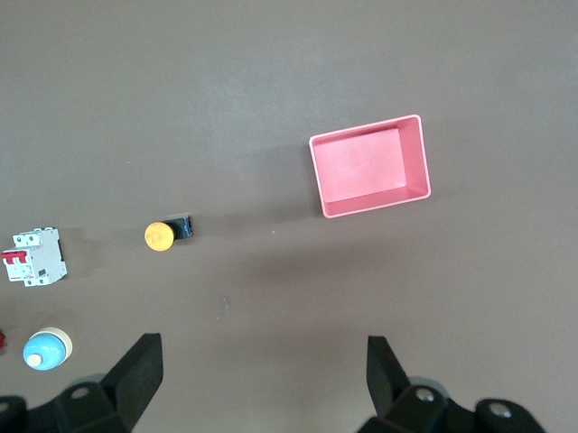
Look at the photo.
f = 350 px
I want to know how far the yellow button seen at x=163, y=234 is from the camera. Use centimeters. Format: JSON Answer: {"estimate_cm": 45.6}
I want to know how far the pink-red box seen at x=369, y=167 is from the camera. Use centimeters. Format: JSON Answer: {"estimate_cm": 51.8}
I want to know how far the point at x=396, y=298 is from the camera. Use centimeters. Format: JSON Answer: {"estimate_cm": 55.7}
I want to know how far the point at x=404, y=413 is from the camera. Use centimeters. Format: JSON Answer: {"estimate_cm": 9.7}
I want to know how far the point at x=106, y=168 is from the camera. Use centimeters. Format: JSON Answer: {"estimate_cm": 51.7}
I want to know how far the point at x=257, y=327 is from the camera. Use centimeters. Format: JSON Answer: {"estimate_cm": 56.5}
